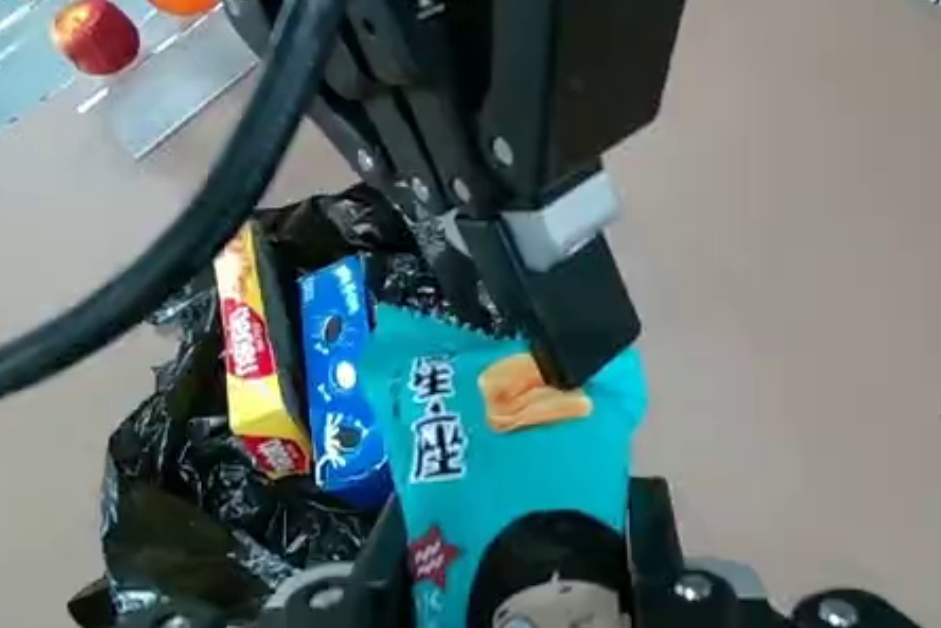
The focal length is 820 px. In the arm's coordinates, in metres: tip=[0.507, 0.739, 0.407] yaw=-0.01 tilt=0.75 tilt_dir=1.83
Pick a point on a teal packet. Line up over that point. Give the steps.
Teal packet: pixel (511, 465)
Where the gripper would land: (538, 512)
Offset right in the image ≈ 0.004 m
Offset up in the image ≈ -0.001 m
Image right, in the arm's axes = (cos(yaw), sin(yaw)) = (cos(-0.01), sin(-0.01)) = (1.000, -0.010)
Image up, in the arm's axes = (-sin(yaw), cos(yaw)) = (0.010, 1.000)
Move = offset right × image right + offset up × image up = 0.004 × (1.000, -0.010) + (-0.001) × (0.010, 1.000) = (0.004, -0.001) m
Target = tip + move = (0.507, 0.739) + (0.004, -0.001) = (0.511, 0.738) m
Distance to move = √(0.004² + (-0.001)²) = 0.004 m
Lined up already (within 0.02 m)? 0.004 < 0.02, so yes
